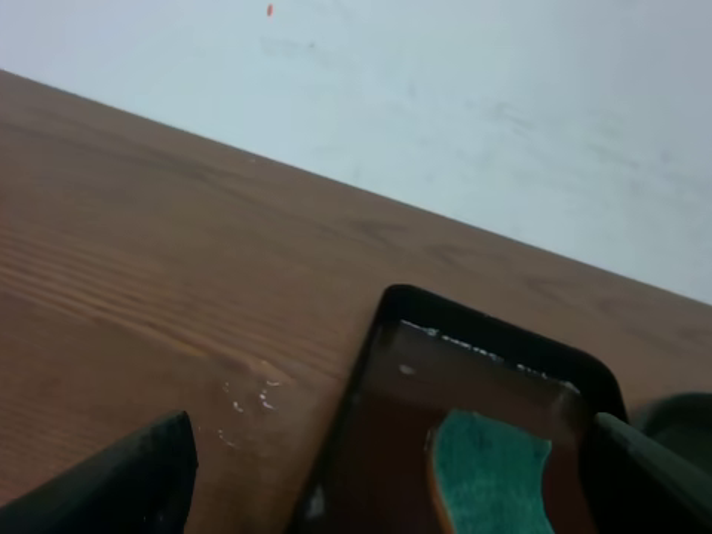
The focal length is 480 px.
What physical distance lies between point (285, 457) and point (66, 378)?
0.13 m

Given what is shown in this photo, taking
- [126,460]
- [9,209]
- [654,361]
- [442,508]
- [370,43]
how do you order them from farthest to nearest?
[370,43] → [654,361] → [9,209] → [442,508] → [126,460]

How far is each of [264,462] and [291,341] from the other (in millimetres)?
99

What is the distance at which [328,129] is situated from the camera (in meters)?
0.57

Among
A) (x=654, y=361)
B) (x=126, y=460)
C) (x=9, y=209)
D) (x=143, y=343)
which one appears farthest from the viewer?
(x=654, y=361)

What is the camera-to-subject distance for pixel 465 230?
1.923 ft

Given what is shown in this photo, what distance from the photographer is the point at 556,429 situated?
1.082ft

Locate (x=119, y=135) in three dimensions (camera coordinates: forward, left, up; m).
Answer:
(0.539, 0.255, 0.142)

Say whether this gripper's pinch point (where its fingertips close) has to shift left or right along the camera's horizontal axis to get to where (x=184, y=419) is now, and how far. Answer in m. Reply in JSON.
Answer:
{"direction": "left", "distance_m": 0.040}

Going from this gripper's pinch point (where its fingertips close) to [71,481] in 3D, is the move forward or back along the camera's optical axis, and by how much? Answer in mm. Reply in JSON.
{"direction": "back", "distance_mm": 28}

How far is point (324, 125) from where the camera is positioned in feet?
1.88

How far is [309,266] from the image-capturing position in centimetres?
43.4

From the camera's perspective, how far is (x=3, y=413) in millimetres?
251

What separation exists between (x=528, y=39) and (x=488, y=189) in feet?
0.56

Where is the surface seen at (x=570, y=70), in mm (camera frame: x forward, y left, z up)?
(502, -231, 212)

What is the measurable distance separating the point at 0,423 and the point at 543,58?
21.36 inches

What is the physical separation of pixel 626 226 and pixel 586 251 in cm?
5.6

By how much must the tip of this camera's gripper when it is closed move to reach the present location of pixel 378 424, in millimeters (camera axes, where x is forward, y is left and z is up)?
(200, -8, -63)

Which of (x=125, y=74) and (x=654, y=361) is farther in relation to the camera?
(x=125, y=74)

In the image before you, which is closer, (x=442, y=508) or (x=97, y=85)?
(x=442, y=508)

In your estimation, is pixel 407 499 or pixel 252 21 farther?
pixel 252 21

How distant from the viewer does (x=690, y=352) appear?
0.49m

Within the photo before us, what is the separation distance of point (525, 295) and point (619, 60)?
0.886 feet

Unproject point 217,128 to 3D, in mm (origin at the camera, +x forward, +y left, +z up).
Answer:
(593, 166, 167)

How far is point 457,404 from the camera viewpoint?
1.077 ft

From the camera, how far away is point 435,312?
0.37 meters

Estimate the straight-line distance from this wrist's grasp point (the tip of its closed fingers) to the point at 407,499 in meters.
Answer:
0.19
